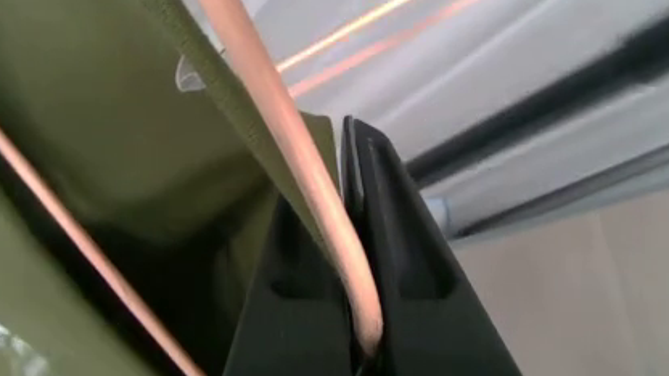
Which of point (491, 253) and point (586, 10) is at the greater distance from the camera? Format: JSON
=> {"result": "point (491, 253)"}
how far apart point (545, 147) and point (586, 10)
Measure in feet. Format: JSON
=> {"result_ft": 1.6}
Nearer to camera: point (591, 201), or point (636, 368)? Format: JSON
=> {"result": "point (636, 368)"}
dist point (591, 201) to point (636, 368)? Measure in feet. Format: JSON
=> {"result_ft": 1.3}
